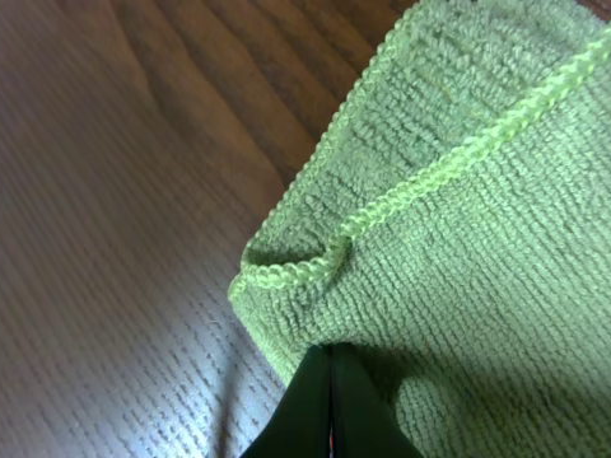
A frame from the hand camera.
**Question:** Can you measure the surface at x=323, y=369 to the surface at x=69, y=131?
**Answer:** 134 millimeters

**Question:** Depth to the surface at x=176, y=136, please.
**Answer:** 143 millimeters

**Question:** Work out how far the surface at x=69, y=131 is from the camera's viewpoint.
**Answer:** 156 millimeters

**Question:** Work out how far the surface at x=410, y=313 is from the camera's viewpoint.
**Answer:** 103 millimeters

